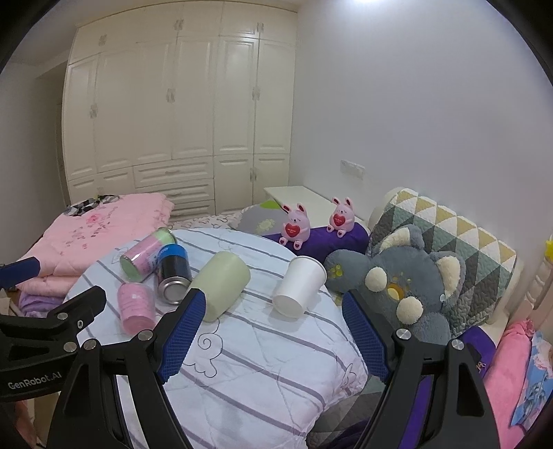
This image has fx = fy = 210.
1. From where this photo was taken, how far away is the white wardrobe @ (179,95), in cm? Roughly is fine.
around 145 centimeters
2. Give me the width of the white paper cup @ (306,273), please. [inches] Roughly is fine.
around 2 inches
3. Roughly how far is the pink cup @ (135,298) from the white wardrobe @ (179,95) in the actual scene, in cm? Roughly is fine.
around 190 centimeters
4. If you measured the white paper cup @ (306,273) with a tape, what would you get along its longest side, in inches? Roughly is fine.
around 4 inches
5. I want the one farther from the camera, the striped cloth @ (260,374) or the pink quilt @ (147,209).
the pink quilt
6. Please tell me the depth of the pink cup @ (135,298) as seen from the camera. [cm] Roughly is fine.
around 26 centimeters
